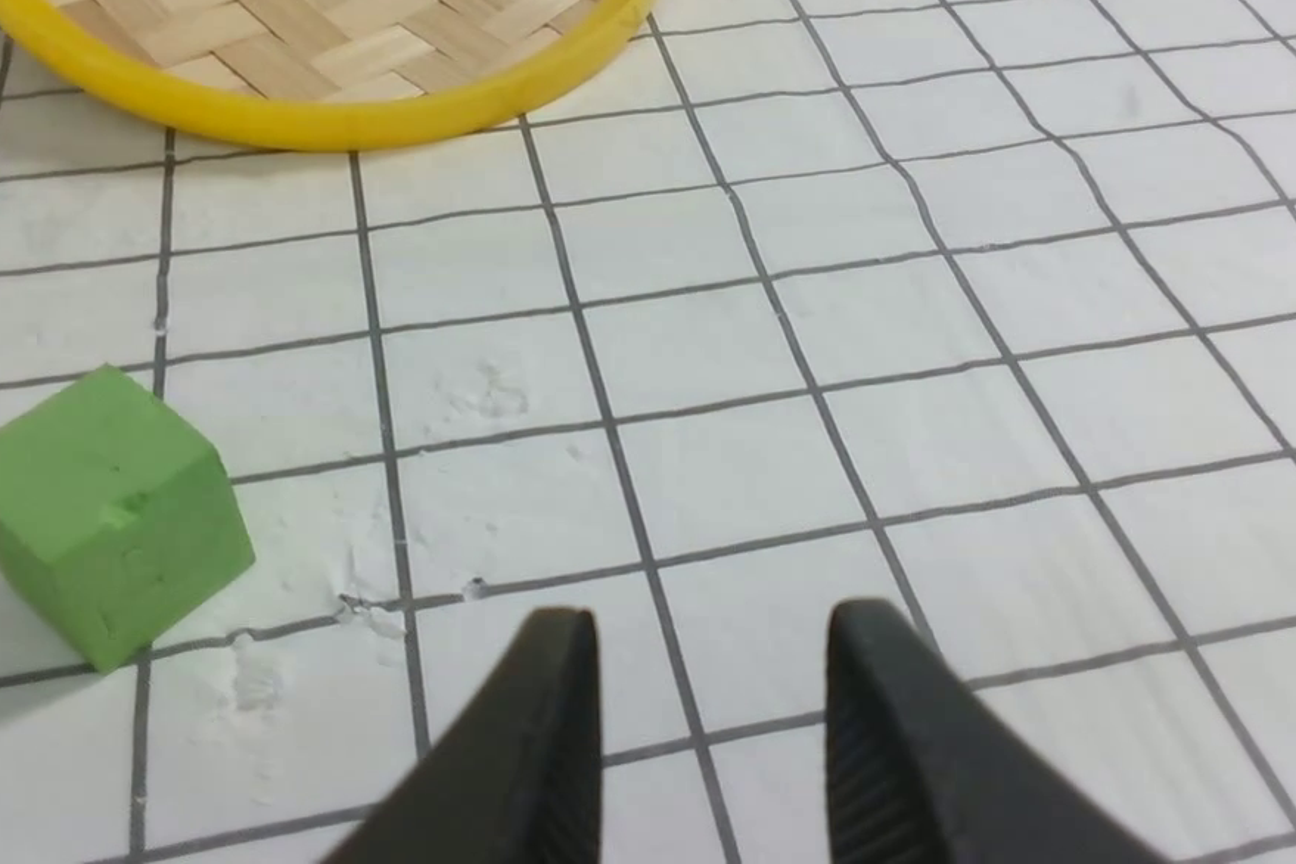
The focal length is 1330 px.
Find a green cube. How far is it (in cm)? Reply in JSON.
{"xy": [92, 485], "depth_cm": 23.2}
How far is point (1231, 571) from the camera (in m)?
0.267
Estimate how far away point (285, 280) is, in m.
0.327
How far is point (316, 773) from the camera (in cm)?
23.2
